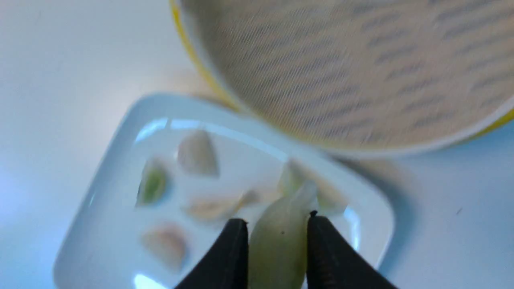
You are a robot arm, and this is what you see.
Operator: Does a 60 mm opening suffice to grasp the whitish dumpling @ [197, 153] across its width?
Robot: yes
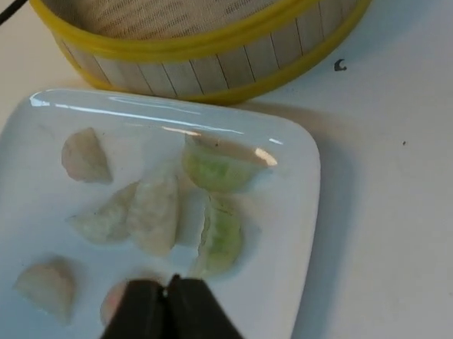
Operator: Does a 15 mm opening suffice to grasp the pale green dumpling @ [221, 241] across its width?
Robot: no
